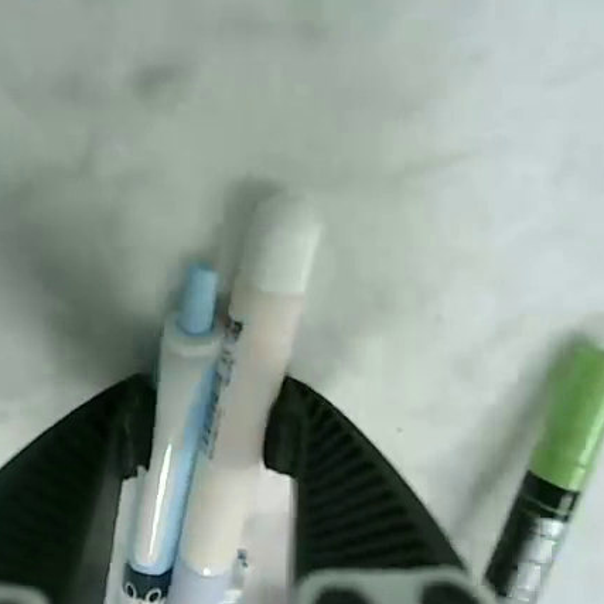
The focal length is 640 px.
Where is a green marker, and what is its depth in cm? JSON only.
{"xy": [591, 378], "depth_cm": 12.2}
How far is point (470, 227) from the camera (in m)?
0.112
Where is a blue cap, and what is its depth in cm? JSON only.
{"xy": [198, 296], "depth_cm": 11.9}
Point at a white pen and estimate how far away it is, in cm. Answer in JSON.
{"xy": [283, 236], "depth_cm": 11.2}
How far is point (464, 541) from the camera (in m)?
0.145
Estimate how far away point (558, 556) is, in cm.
14.4
